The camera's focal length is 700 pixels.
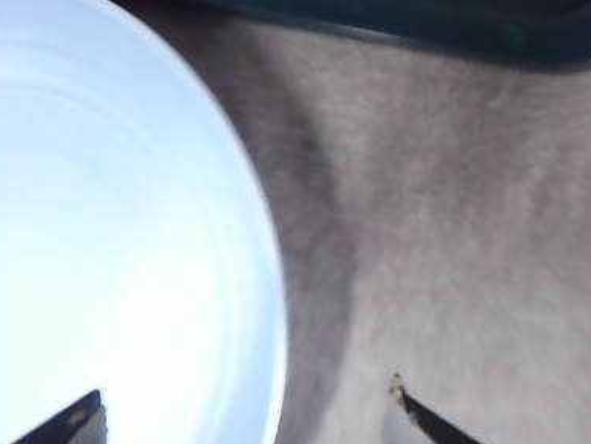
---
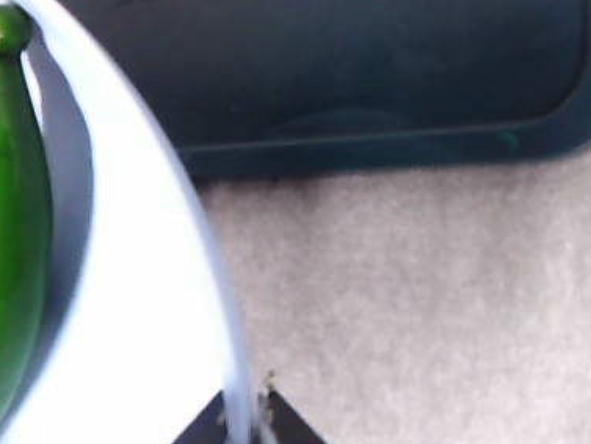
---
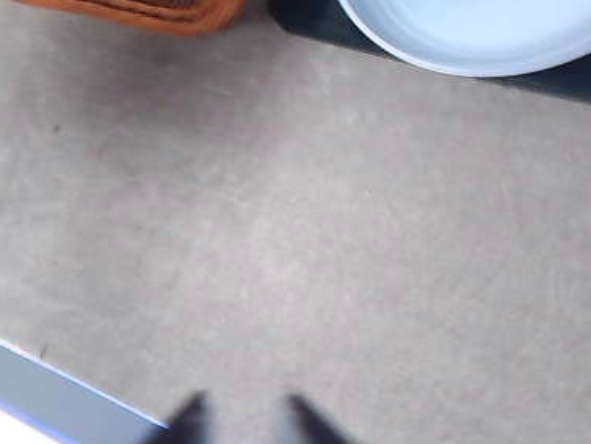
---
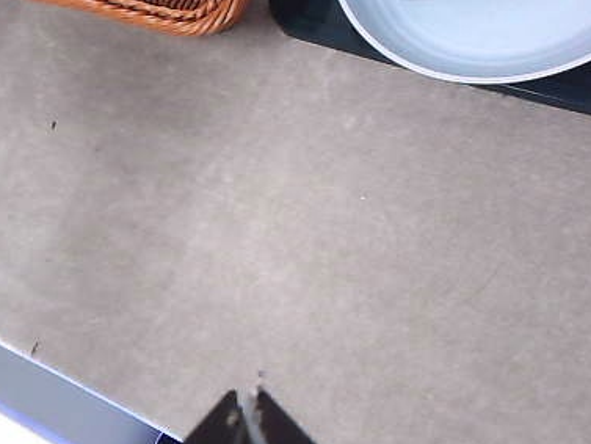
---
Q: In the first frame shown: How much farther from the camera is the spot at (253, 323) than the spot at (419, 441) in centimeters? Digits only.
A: 8.0
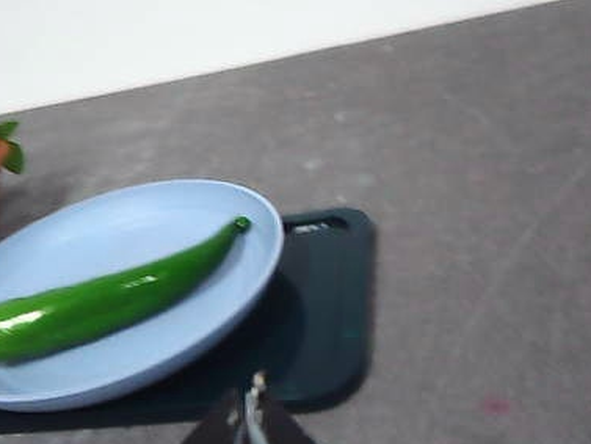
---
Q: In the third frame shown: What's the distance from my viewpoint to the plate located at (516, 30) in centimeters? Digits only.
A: 40.0
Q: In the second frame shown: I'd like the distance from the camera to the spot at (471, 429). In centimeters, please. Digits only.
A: 20.9
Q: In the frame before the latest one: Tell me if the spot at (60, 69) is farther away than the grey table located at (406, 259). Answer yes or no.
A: yes
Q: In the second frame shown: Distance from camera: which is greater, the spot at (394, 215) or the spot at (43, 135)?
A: spot at (394, 215)
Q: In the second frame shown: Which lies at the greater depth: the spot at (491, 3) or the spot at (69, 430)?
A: spot at (491, 3)
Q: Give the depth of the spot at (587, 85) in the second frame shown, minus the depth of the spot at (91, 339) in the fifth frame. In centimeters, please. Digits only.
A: -16.1
